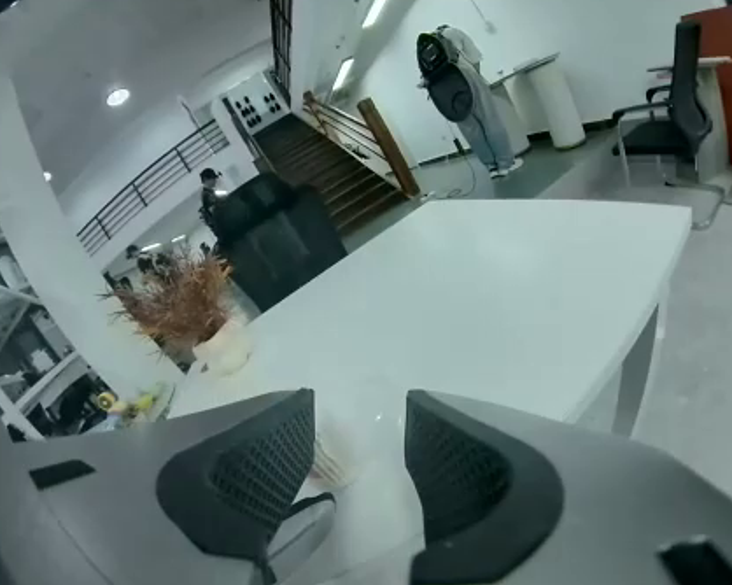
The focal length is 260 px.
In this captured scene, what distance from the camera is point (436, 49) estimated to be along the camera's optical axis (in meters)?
1.46

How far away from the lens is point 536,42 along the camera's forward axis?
1474 mm

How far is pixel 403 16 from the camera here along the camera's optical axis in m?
2.28

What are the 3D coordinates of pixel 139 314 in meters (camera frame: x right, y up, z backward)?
(-0.372, -0.046, -0.359)

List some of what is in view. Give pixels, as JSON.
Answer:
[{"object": "clear lid", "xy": [316, 517]}]

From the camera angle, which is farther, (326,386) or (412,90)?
(412,90)

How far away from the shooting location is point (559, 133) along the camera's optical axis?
162.8cm

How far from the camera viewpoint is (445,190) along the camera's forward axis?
2468 mm

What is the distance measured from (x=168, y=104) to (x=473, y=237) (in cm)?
742.4

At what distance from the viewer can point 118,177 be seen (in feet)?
14.11

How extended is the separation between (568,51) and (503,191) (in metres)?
1.43

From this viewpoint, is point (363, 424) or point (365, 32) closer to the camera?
point (363, 424)

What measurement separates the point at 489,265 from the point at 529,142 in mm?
2956

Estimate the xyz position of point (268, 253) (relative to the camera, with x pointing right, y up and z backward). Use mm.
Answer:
(-390, 153, -1013)

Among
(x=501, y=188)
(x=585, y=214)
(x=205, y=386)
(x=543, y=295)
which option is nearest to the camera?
(x=543, y=295)

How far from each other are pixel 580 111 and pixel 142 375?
361.0cm

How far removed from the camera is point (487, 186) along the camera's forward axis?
196.9cm

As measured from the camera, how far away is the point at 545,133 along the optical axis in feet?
6.87
